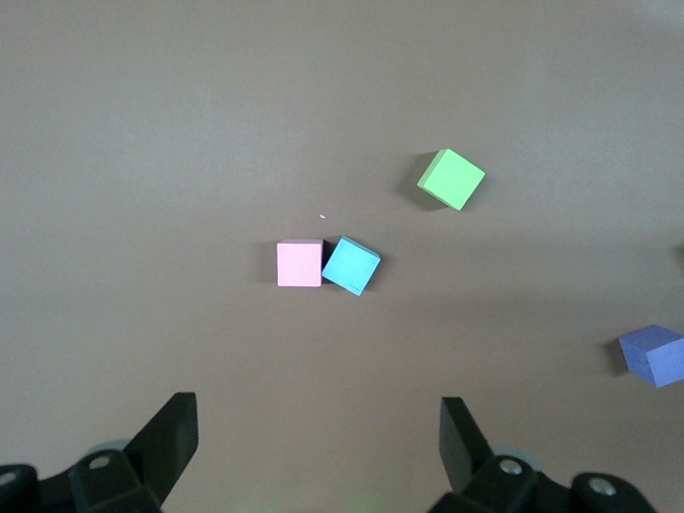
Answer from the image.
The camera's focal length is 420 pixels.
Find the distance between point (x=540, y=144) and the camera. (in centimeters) around 59.9 cm
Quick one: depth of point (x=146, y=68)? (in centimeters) around 58.3 cm
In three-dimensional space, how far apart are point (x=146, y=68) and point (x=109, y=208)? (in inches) around 8.3 in
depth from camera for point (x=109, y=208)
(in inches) around 24.3 in
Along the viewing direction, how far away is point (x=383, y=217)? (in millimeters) around 618 mm
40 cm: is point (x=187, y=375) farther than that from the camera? yes
